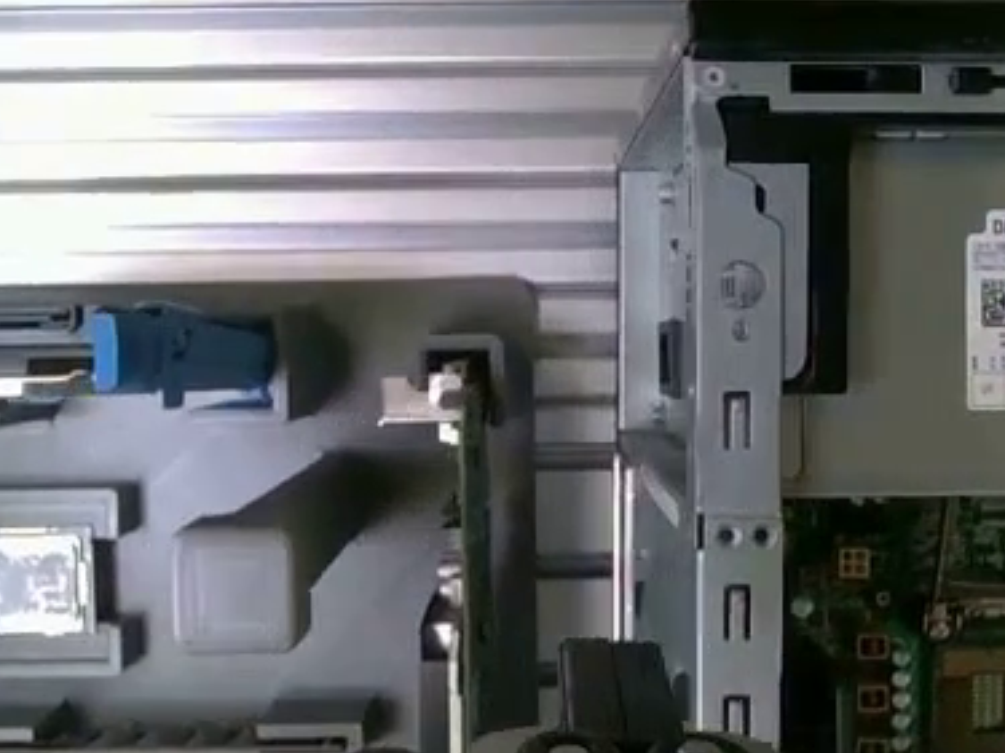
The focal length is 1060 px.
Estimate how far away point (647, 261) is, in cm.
36.5
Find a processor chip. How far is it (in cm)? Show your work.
Pixel: (38, 577)
Edges: (40, 529), (40, 636)
Size in the image = 636 − 529 = 107 px
Actual size ≈ 3.7 cm
Depth = focal length × actual size / size in the image = 1060 × 3.7 / 107 = 36.7 cm
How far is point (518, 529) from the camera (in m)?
0.376
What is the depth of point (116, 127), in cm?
37.6
